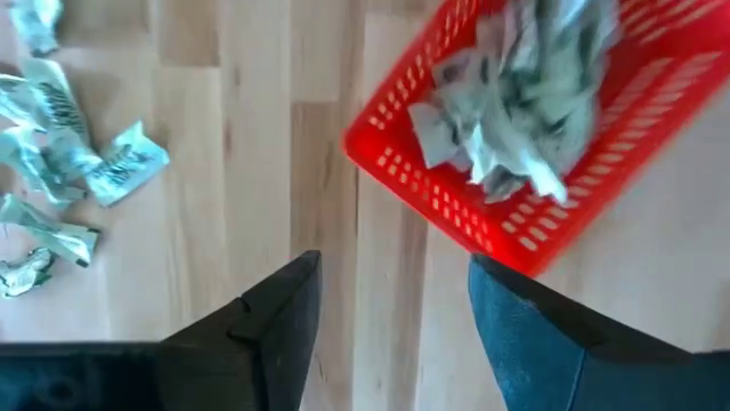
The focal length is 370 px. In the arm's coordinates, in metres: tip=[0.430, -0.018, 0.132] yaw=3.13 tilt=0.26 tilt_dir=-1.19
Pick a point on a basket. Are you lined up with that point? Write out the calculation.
Basket: pixel (670, 56)
Spot straight below the gripper: (404, 217)
Gap right in the picture ≈ 0.133 m
Gap up in the picture ≈ 0.088 m
Picture right, in the arm's axes = (cos(yaw), sin(yaw)) = (cos(3.13), sin(3.13)) = (-1.000, 0.012)
Picture up, in the arm's axes = (-sin(yaw), cos(yaw)) = (-0.012, -1.000)
Move = gap right × picture right + gap up × picture up = 0.133 × (-1.000, 0.012) + 0.088 × (-0.012, -1.000) = (-0.134, -0.086) m
Goal = tip + move = (0.430, -0.018) + (-0.134, -0.086) = (0.296, -0.104) m
Length of the move = √((-0.134)² + (-0.086)²) = 0.159 m
Lined up (within 0.02 m)? 0.159 ≥ 0.02, so no
